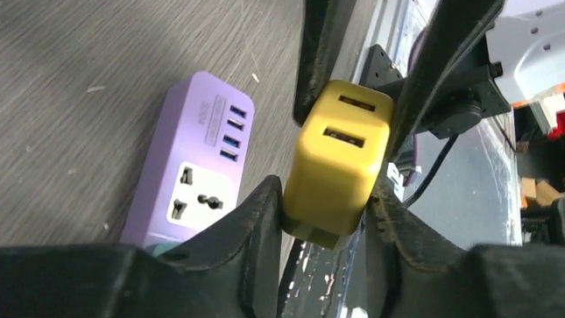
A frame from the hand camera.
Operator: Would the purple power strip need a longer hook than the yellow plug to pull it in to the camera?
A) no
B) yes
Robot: B)
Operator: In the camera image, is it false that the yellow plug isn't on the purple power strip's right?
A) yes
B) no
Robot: A)
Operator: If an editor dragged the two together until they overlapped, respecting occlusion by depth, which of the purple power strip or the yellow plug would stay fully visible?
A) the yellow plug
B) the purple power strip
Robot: A)
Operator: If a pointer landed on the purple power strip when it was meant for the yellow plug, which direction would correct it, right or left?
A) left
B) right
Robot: B)
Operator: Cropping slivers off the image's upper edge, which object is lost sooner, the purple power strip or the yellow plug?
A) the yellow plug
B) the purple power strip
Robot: A)
